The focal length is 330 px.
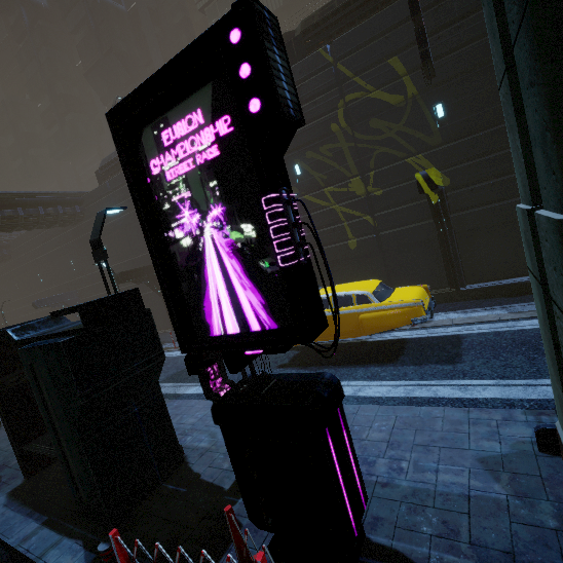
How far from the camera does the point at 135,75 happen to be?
37.9 metres

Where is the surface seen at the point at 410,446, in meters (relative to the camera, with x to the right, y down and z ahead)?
(2.19, 2.82, 5.74)

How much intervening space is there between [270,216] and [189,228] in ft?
3.93

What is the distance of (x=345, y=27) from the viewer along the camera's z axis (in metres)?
15.0

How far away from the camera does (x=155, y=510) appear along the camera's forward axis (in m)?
5.75

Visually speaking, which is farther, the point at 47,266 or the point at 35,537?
the point at 47,266

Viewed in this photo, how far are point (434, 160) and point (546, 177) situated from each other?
13497 millimetres

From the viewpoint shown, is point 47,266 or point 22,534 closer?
point 22,534

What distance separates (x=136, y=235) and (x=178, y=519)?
22.1 meters

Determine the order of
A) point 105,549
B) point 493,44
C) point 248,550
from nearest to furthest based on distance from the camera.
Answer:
1. point 493,44
2. point 248,550
3. point 105,549

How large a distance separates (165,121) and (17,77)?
67989 mm

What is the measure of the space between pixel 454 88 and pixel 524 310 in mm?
9039

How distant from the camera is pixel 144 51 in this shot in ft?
126

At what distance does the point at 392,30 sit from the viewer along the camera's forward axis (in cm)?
1380

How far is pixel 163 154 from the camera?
381 cm

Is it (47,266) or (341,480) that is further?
(47,266)

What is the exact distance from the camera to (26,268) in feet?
108

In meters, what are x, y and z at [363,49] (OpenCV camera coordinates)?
(3.46, -9.93, 14.27)

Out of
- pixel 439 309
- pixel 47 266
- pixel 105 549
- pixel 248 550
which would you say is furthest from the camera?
pixel 47 266

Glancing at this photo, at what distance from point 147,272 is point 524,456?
2140 centimetres

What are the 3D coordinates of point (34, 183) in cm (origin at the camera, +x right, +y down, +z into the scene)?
(-4037, -1598, 5174)

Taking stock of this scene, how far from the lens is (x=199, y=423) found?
27.8 ft

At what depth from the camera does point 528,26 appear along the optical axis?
5.93 ft
